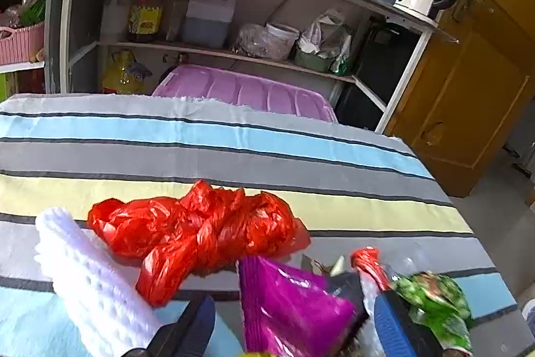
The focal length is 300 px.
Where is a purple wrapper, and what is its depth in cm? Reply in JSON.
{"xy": [290, 317], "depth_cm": 12.4}
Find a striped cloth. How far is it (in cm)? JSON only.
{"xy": [159, 153], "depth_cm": 24.6}
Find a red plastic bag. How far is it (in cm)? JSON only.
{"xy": [200, 232], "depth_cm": 15.2}
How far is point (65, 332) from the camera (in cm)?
11.9
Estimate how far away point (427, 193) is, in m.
0.344
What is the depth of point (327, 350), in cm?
12.9
